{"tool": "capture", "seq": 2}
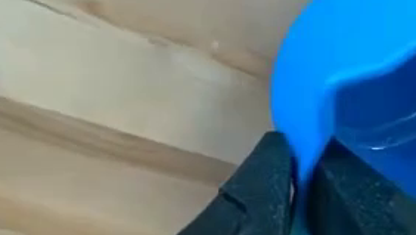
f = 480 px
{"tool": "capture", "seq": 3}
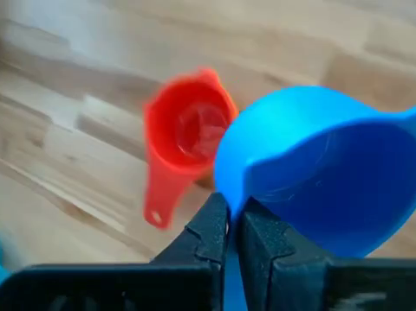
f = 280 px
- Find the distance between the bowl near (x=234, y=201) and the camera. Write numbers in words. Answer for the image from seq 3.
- nine centimetres
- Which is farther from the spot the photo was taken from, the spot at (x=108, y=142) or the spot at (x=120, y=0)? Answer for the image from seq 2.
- the spot at (x=108, y=142)
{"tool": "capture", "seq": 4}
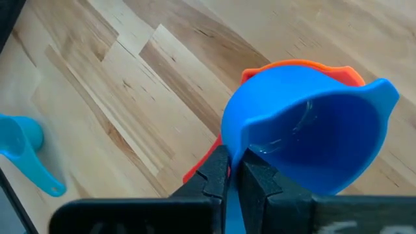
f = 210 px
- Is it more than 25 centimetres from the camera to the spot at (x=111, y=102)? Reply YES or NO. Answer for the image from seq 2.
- NO
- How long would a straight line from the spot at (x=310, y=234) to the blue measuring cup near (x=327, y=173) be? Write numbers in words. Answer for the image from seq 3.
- three centimetres
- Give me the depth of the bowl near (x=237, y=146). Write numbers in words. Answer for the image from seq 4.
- nine centimetres
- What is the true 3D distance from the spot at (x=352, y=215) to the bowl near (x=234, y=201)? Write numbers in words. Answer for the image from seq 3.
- seven centimetres
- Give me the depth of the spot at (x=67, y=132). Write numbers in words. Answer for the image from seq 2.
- seventeen centimetres
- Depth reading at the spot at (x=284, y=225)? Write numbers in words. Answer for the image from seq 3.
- eight centimetres
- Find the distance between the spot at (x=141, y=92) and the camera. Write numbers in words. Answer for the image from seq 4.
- twenty-five centimetres
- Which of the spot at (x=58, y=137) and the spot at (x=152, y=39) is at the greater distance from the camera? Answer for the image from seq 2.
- the spot at (x=58, y=137)
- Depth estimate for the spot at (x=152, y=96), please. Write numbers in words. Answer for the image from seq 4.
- twenty-four centimetres
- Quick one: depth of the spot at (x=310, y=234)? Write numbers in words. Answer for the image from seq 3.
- fourteen centimetres
